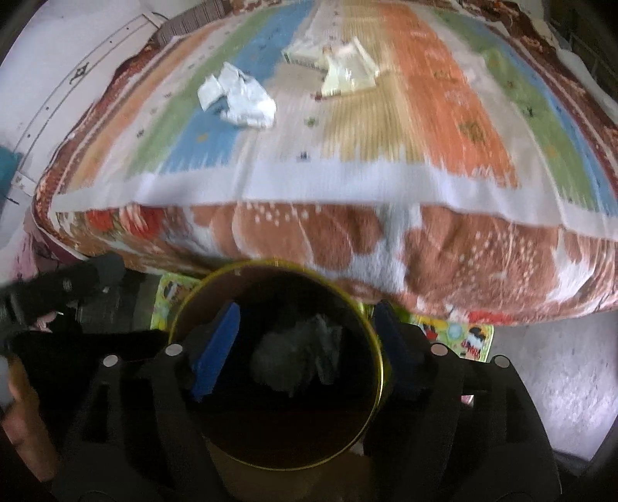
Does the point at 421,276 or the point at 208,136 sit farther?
the point at 208,136

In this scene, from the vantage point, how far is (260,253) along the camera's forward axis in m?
0.248

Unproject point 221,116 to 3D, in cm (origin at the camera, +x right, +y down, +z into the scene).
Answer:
(-11.7, -17.6, 27.9)

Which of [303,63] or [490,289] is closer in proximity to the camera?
[490,289]

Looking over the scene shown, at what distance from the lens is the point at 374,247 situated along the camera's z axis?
0.208 m

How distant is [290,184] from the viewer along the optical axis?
0.214 m

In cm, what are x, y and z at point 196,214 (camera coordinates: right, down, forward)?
(-12.1, -3.3, 23.9)

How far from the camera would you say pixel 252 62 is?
343 mm

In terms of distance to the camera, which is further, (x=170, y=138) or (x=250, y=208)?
(x=170, y=138)

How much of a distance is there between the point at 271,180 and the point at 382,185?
0.103 meters

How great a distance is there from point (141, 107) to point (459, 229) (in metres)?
0.640

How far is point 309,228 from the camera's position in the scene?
214 mm

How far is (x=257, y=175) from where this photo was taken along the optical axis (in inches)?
8.79

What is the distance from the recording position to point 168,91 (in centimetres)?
37.4

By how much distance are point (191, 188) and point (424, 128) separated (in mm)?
267

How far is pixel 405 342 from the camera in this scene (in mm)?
80

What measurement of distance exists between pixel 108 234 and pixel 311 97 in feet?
1.329
